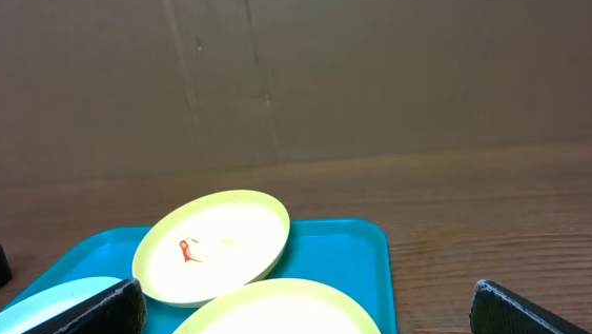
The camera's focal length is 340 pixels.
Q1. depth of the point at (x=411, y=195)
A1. 47.8 centimeters

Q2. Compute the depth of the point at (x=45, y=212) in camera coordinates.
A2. 63.7 centimeters

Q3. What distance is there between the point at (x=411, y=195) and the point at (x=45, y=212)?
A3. 64.7 centimeters

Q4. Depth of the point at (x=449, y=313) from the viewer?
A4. 29.1 centimeters

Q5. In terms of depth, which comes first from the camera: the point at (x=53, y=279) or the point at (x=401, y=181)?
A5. The point at (x=53, y=279)

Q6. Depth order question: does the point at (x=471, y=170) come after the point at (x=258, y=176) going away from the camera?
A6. No

